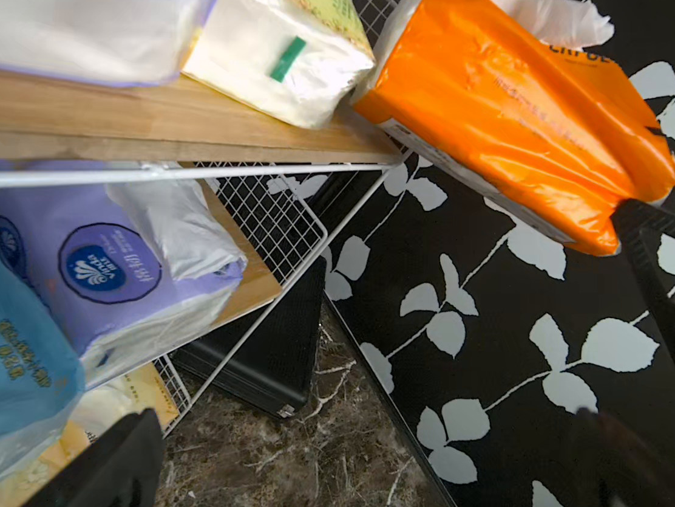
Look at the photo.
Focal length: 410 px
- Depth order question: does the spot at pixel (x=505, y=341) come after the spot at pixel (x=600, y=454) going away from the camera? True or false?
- true
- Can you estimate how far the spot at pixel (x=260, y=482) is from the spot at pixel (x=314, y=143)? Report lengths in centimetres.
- 47.0cm
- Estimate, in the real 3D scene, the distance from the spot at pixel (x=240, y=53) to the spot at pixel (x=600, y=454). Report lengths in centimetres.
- 16.4cm
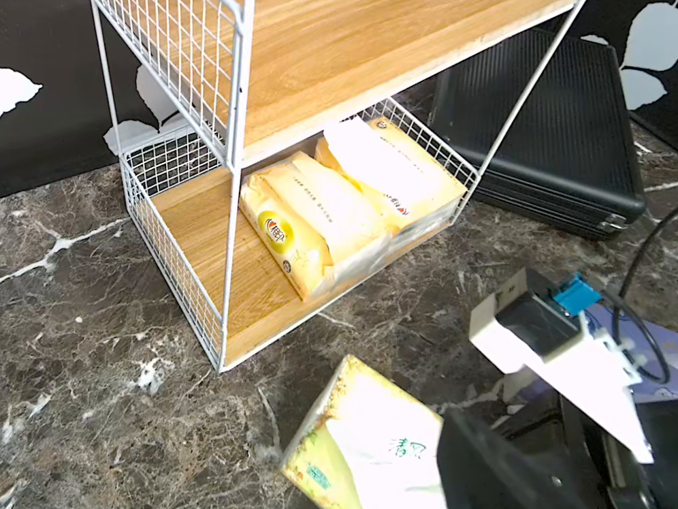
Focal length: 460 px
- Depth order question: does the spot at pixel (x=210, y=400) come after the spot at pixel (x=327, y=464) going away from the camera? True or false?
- true
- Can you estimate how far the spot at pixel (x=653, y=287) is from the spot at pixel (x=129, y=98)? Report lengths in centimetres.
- 58.4cm
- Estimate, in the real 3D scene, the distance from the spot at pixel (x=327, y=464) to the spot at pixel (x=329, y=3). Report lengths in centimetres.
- 29.0cm
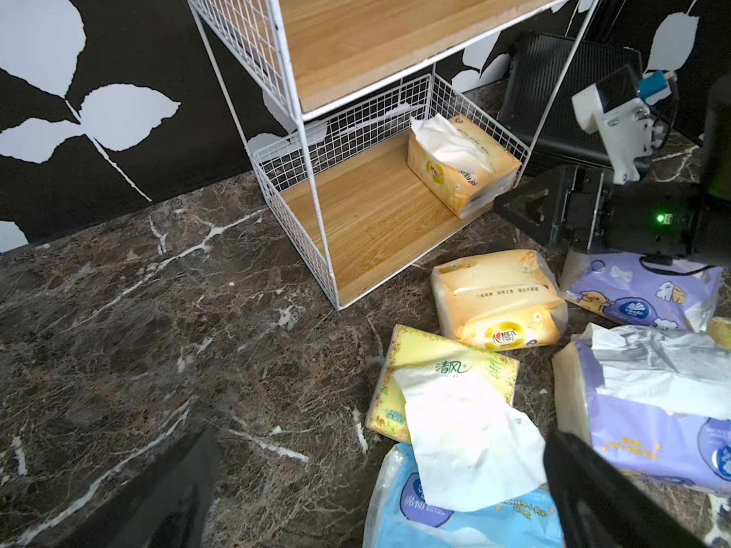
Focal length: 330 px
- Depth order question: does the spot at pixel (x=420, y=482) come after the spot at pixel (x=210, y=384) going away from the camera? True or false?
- false
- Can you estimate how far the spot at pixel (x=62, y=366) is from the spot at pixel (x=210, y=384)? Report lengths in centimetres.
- 16.3cm
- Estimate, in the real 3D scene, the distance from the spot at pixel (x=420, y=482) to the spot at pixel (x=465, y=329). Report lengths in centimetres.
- 13.4cm
